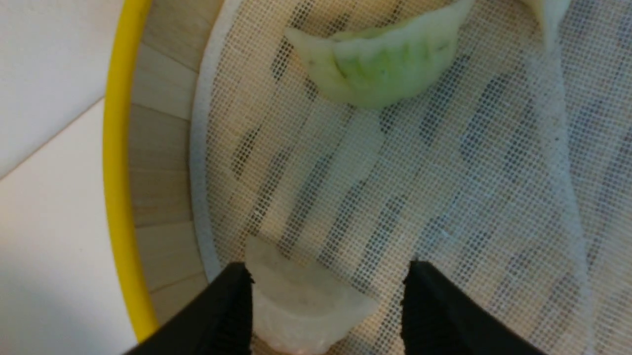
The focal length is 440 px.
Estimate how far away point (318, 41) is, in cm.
13.6
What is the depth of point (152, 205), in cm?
13.4
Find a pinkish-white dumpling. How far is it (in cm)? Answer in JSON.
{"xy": [301, 311], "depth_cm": 13.8}
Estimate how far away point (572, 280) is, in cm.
12.9
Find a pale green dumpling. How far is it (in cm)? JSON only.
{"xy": [380, 69], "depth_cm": 12.8}
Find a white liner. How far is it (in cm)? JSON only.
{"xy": [444, 197], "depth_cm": 14.1}
